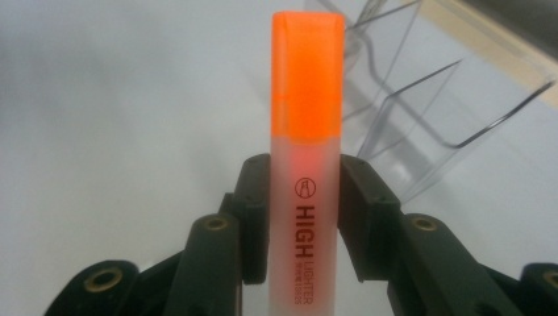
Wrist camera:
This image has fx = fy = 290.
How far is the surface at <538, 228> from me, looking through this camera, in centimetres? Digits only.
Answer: 20.3
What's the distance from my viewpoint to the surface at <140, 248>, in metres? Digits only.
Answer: 0.190
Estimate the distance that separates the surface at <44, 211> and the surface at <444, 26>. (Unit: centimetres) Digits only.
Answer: 44.0
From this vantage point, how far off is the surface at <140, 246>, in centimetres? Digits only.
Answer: 19.1
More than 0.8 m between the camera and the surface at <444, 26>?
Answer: No.
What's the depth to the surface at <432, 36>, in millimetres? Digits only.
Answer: 308
